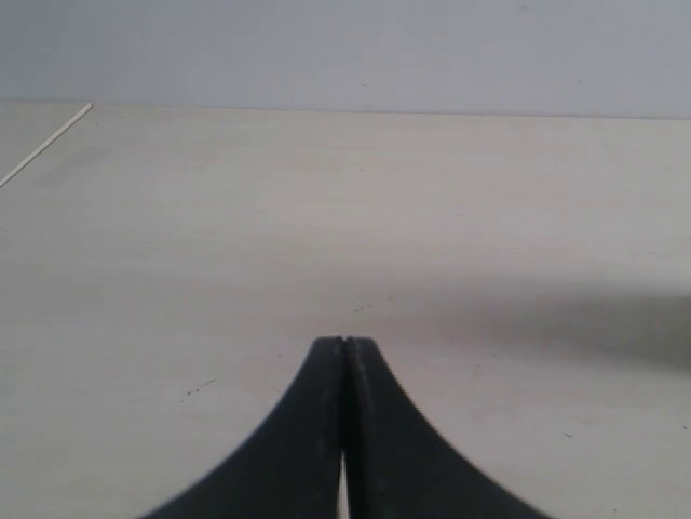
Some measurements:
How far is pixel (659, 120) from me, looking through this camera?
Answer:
I'd say 25.2 inches.
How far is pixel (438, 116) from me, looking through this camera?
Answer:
I'd say 25.9 inches.
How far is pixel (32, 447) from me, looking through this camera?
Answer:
I'd say 11.6 inches.
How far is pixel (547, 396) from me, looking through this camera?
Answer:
I'd say 12.5 inches.
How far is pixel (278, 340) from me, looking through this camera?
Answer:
I'd say 14.0 inches.
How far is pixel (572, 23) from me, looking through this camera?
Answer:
I'd say 23.3 inches.
